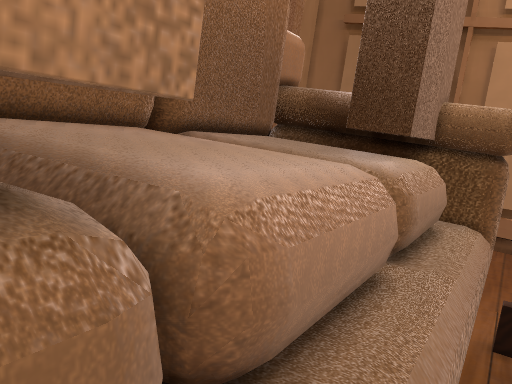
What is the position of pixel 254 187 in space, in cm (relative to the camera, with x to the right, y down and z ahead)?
(-0.1, -0.4, 44.8)

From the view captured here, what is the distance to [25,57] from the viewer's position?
0.569 ft

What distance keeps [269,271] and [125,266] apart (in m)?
0.149

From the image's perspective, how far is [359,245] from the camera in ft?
1.911

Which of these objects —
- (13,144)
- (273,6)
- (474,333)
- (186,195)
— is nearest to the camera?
(186,195)

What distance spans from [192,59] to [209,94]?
96.7 centimetres

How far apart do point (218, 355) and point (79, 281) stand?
0.180 m

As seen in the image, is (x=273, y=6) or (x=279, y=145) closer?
(x=279, y=145)

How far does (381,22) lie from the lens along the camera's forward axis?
1.151 meters

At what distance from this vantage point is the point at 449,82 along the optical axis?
58.97 inches

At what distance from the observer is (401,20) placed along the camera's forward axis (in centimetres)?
112.9

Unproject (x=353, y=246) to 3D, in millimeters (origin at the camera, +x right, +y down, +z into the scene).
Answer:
(114, 64, 562)

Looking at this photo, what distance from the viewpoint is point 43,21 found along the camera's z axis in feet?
0.580

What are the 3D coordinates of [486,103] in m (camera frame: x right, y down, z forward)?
(1.465, -0.562, 3.055)

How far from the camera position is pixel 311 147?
1195mm

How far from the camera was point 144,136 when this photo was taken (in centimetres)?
77.9

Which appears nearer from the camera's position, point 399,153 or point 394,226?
point 394,226

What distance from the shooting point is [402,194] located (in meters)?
0.890

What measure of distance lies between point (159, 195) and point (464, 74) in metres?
3.160

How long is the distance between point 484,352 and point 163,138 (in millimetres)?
1298

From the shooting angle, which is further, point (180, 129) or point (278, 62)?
point (278, 62)

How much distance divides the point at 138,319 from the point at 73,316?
4.7 centimetres

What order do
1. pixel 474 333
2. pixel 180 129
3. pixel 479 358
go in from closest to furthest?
pixel 180 129
pixel 479 358
pixel 474 333
